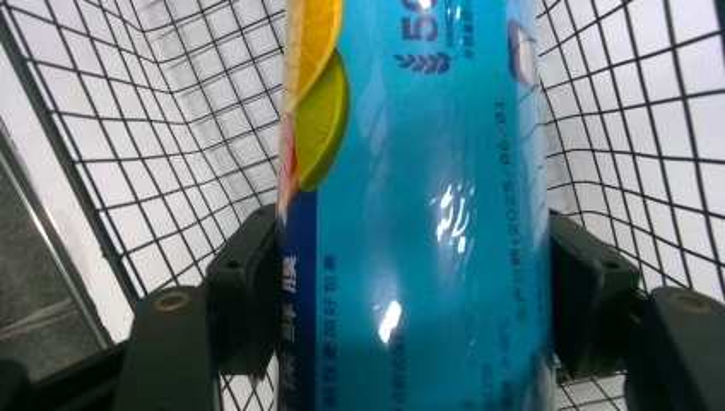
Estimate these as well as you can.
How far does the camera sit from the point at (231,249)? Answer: 7.6cm
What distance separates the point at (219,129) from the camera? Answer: 16.2cm
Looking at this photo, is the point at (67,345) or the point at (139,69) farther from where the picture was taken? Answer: the point at (67,345)
